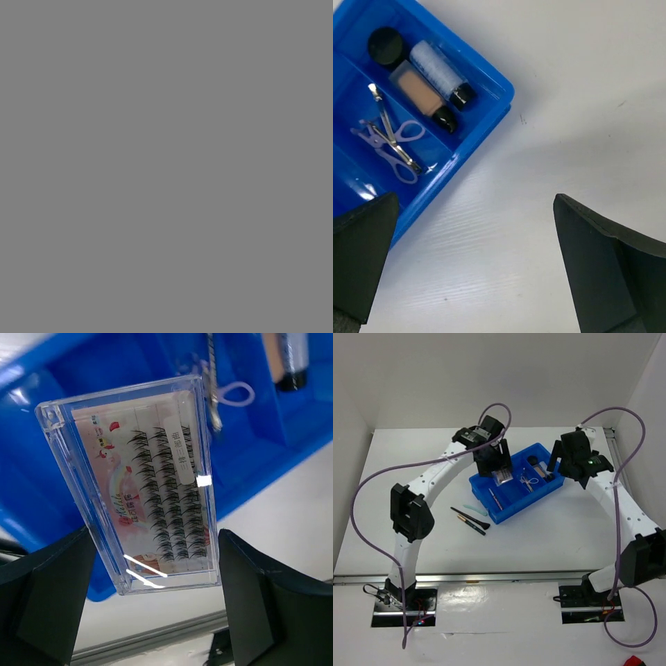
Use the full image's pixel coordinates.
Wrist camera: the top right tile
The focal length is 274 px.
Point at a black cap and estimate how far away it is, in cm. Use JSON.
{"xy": [444, 118], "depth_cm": 32.1}
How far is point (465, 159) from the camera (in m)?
0.34
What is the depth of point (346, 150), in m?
0.32
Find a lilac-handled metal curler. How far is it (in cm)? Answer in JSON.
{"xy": [407, 177], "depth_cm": 35.2}
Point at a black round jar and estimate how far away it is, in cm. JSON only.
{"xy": [385, 45], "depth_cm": 31.9}
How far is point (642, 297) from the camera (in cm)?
6.5
